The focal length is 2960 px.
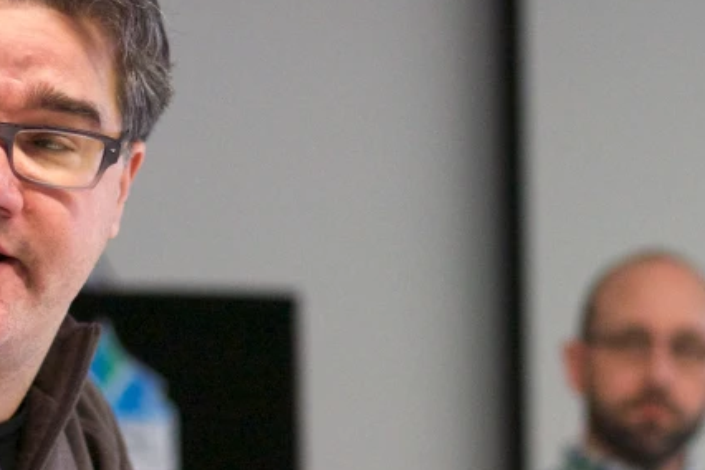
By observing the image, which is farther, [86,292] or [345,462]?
[345,462]

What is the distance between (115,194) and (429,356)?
13.5ft

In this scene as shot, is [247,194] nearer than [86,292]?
No

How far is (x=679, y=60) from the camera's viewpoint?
23.5ft

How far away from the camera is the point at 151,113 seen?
9.63 feet

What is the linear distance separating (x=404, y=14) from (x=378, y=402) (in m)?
0.94

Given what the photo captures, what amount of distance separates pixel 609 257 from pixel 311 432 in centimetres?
83

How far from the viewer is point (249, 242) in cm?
676

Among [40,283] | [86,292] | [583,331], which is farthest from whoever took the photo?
[583,331]

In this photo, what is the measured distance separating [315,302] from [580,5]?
965 mm

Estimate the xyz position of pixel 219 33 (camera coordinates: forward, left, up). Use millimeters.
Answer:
(6785, 305, 461)

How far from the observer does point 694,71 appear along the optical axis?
23.5 ft

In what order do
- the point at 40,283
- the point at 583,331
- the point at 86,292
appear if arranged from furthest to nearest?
the point at 583,331 > the point at 86,292 > the point at 40,283

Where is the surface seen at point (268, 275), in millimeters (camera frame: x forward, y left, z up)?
(6778, 191, -93)

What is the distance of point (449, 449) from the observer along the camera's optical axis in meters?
6.98

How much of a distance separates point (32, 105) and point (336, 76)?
14.3 feet

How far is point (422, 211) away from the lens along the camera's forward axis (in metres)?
7.01

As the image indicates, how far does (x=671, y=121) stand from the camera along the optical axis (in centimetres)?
711

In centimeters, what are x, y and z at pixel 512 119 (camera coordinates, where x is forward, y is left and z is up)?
(701, -38, 27)

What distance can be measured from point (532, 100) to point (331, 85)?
0.48 metres

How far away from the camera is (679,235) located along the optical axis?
7.08 m

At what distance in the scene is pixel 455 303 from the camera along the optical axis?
702 centimetres

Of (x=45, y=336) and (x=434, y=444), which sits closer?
(x=45, y=336)
